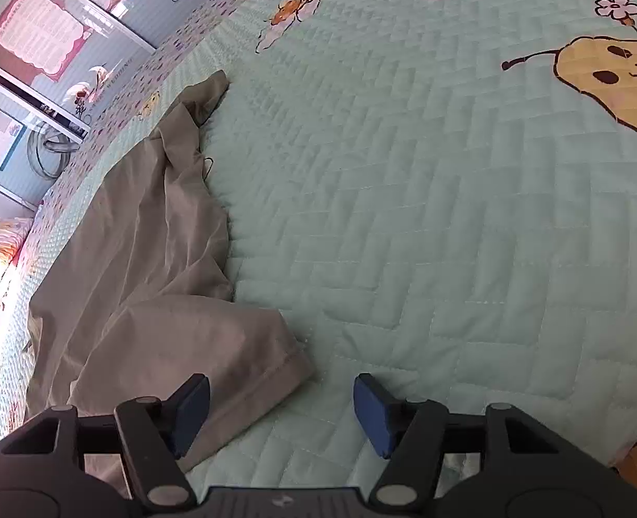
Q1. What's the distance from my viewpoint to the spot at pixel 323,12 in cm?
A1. 38.5 cm.

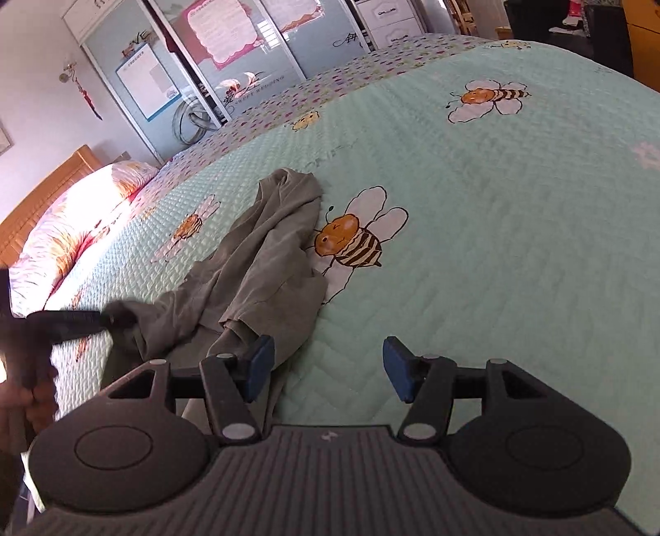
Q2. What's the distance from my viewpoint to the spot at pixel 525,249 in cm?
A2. 18.6 cm.

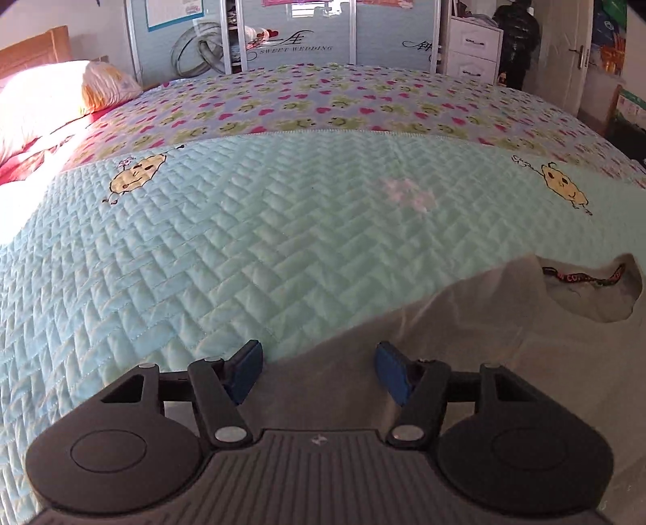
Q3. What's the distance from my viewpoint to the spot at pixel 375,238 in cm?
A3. 21.7 cm.

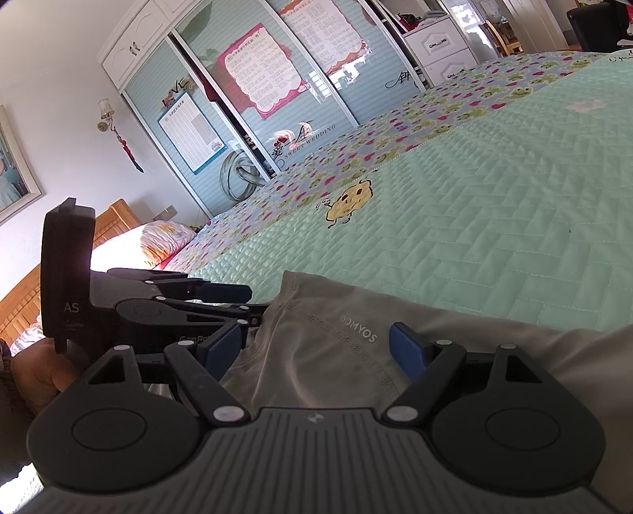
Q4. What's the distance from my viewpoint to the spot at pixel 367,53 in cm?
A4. 159.5 cm.

